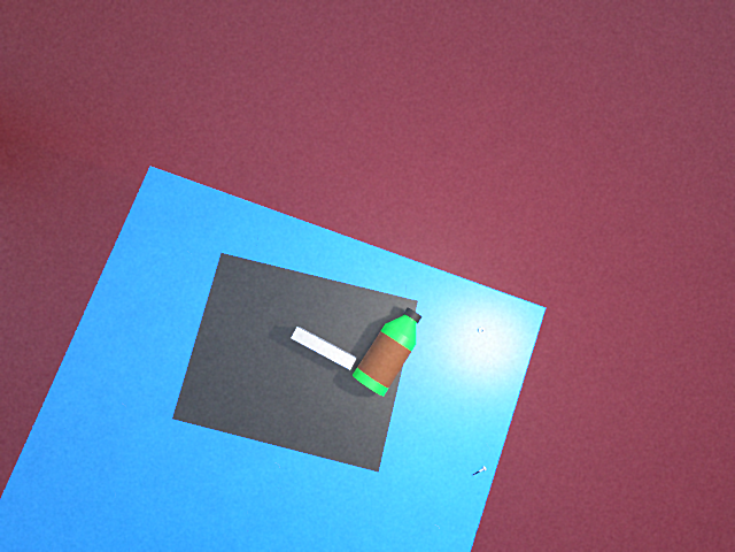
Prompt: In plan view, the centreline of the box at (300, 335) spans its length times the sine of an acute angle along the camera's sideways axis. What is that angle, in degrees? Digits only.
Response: 63

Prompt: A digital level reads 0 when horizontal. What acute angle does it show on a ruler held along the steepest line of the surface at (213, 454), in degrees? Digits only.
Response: 0

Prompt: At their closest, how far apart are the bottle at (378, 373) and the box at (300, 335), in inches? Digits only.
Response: 0.3

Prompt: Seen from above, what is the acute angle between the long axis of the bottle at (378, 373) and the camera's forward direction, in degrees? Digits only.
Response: 33

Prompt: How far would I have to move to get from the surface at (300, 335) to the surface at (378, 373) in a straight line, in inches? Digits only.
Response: 5.5

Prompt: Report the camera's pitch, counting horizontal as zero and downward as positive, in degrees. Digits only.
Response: 82

